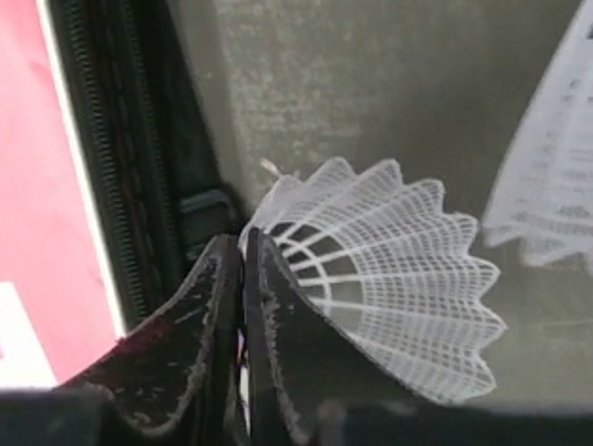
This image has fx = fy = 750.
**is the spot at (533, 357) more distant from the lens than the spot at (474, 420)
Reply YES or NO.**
YES

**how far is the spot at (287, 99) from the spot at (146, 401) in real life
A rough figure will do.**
Straight-line distance, the spot at (146, 401) to the spot at (287, 99): 5 inches.

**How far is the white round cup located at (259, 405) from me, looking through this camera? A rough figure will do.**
I can't answer that: there isn't a white round cup in the photo.

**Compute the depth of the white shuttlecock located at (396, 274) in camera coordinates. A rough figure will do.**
The z-distance from the camera to the white shuttlecock located at (396, 274) is 7 inches.

